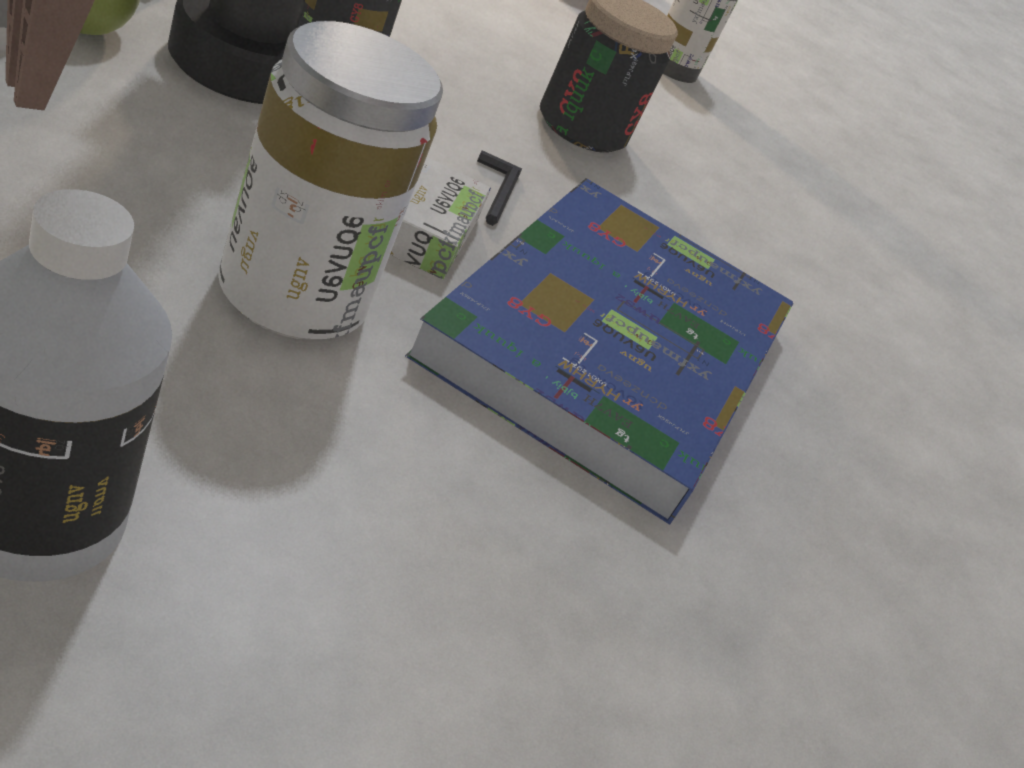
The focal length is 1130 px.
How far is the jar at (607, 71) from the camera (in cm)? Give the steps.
Actual size ≈ 7.4 cm
Endpoints: (563, 50), (651, 93)
Apparent size = √((651 - 563)² + (93 - 50)²) = 98 px
Distance = focal length × actual size / apparent size = 1130 × 7.4 / 98 = 85.3 cm
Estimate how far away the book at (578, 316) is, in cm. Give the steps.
Actual size ≈ 16.2 cm
Endpoints: (490, 260), (733, 414)
Apparent size = √((733 - 490)² + (414 - 260)²) = 288 px
Distance = focal length × actual size / apparent size = 1130 × 16.2 / 288 = 63.6 cm
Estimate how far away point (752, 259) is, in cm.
83.4
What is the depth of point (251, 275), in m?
0.549
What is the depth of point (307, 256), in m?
0.534
